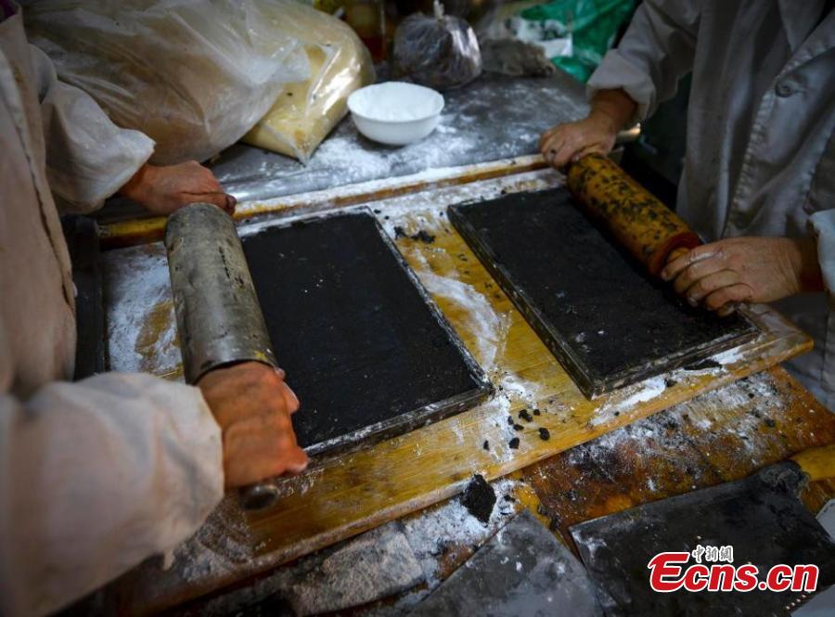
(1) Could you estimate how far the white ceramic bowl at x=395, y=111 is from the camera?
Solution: I'd say 105.4 centimetres.
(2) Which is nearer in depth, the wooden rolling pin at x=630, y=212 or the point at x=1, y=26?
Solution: The point at x=1, y=26, it seems.
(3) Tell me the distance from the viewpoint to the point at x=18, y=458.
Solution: I'd estimate 36.2 centimetres.
